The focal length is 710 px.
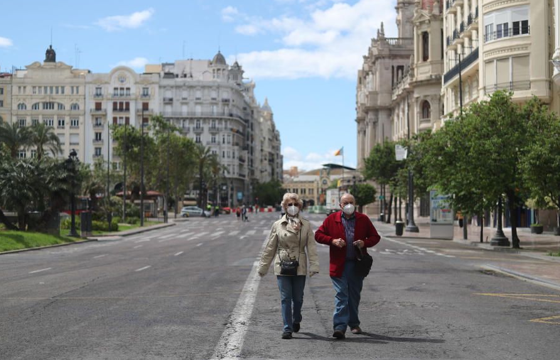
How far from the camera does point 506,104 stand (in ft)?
106

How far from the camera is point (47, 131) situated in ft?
237

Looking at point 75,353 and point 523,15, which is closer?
point 75,353

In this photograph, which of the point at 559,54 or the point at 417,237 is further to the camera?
the point at 417,237

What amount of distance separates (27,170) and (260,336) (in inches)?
1171

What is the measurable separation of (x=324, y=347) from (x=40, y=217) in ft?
103

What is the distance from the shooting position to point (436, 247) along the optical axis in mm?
33546

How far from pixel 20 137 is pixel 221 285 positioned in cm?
5153

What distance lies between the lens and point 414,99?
78.4 metres

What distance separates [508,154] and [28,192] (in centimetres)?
2248

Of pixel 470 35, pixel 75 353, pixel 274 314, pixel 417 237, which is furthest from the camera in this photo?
pixel 470 35

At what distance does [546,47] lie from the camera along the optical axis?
44.1 metres

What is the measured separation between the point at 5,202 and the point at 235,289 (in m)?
23.0

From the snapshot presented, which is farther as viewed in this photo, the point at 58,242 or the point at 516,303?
the point at 58,242

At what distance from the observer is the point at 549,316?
1112 cm

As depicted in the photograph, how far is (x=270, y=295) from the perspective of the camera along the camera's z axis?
13.5m

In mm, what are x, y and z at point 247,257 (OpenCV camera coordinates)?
(-1115, 2685, 24526)

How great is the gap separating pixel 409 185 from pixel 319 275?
34.5 m

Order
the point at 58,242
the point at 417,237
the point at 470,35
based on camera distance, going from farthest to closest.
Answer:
the point at 470,35
the point at 417,237
the point at 58,242

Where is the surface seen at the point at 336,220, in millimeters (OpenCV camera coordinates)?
(707, 506, 8947)

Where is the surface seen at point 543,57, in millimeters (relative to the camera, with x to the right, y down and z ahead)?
(16336, -7592, 44185)

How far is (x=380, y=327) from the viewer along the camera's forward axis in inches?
389

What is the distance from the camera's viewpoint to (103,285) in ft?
50.6
